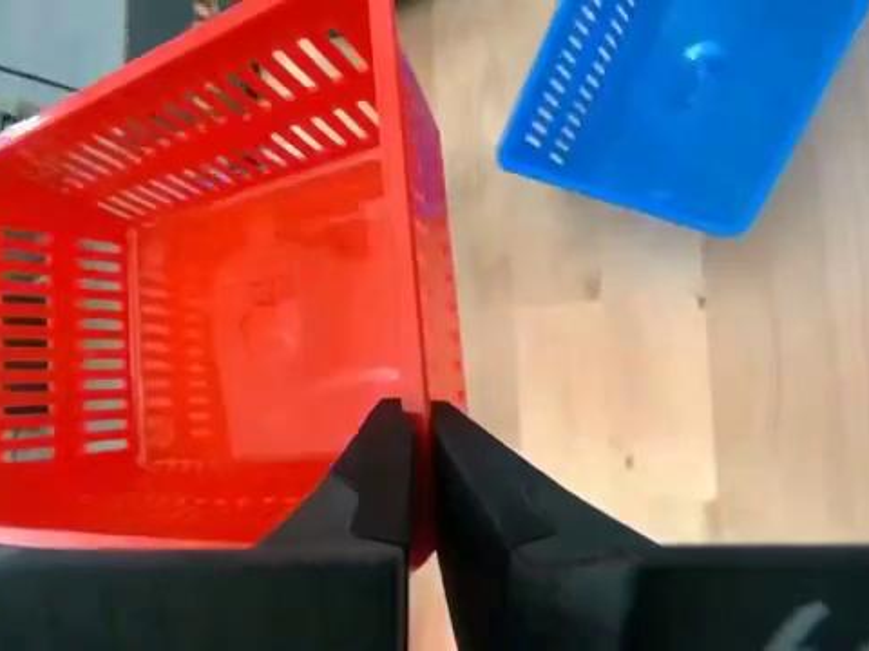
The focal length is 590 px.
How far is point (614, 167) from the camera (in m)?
0.30
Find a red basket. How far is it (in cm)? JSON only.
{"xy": [203, 295], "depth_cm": 20.3}
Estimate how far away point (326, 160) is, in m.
0.18
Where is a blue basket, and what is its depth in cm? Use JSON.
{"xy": [674, 87], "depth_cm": 29.0}
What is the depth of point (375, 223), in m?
0.17
